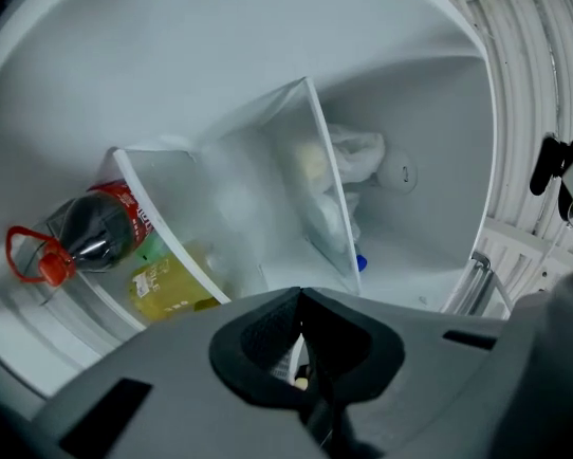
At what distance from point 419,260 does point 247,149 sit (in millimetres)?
524

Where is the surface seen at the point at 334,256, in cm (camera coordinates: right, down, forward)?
(12.2, 7.1, 39.7)

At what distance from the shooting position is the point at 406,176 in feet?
0.925

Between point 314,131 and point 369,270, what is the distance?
0.348 metres

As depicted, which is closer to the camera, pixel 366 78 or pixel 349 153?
pixel 366 78

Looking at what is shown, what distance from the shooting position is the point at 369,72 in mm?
149

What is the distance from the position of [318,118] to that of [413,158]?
235 millimetres

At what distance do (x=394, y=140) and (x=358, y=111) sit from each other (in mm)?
105

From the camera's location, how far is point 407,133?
227 mm

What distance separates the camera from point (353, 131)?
277 millimetres

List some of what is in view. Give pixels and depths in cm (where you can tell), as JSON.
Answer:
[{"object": "yellow bottle", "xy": [171, 281], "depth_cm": 22.1}, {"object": "cola bottle", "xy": [91, 235]}]

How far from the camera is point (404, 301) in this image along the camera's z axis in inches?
10.77

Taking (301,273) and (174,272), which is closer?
(174,272)

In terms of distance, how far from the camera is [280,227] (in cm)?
51.8

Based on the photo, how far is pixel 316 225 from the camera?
1.302 ft

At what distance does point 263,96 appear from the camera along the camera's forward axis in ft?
0.543

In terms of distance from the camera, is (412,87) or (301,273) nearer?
(412,87)

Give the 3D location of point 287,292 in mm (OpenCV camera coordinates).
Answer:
(0, 40, 99)
